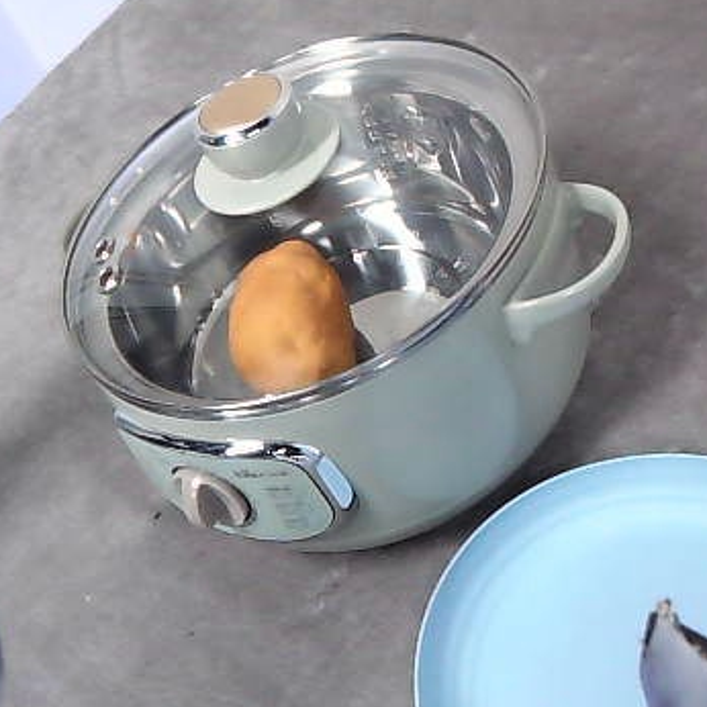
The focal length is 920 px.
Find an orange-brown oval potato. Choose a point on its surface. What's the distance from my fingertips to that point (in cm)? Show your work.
Where the fingertips would meet: pixel (324, 636), depth ≈ 13.4 cm
Orange-brown oval potato: pixel (289, 327), depth ≈ 44.3 cm
Ahead = object depth - fingertip depth = 44.3 - 13.4 = 30.9 cm
Right of the fingertips ≈ -1.7 cm
Down from the fingertips ≈ -8.9 cm
Total distance = √(ahead² + right² + down²) = √(30.9² + (-1.7)² + (-8.9)²) = 32.2 cm
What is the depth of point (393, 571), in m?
0.465
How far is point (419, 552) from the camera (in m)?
0.466
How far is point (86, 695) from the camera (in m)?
0.489
